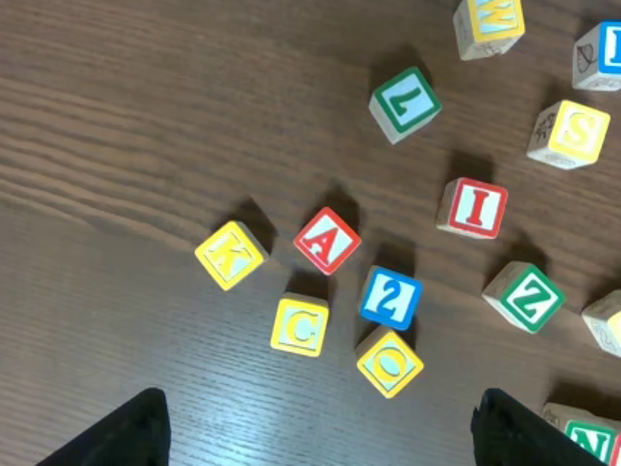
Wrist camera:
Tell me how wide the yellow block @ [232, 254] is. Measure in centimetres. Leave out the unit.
3.3
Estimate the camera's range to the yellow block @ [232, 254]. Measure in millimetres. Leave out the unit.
276
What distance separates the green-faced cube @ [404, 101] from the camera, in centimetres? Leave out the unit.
27.4
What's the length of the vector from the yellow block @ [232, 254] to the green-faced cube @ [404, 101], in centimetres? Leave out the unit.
13.3
